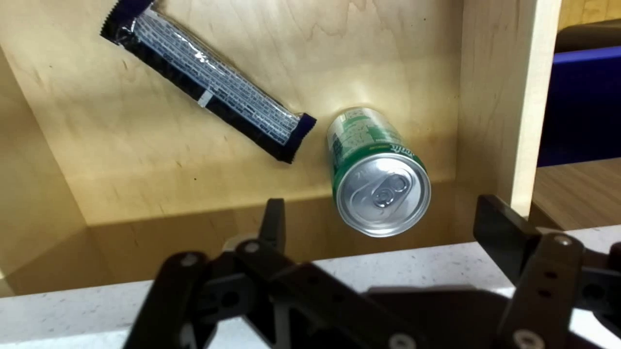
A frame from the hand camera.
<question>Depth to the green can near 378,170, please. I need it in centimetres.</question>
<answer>19.9 cm</answer>
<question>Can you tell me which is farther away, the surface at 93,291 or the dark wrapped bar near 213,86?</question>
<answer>the dark wrapped bar near 213,86</answer>
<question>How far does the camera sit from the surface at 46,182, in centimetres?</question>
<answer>28.9 cm</answer>
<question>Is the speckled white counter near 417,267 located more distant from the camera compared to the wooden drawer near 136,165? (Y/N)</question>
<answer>N</answer>
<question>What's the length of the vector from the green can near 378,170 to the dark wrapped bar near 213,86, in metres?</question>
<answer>0.134 m</answer>
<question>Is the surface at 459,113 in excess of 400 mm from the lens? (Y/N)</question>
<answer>N</answer>
